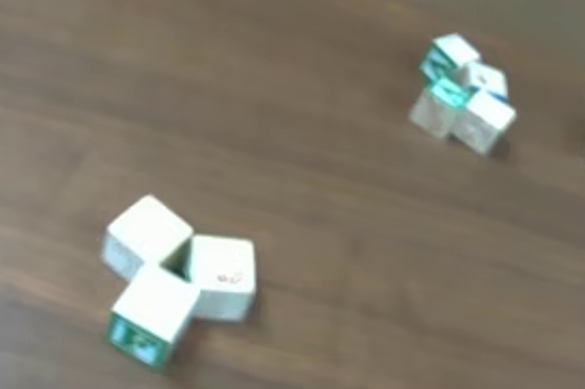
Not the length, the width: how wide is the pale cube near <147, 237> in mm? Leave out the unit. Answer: 39
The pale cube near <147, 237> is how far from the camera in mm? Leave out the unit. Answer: 337
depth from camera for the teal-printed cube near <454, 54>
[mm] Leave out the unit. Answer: 533
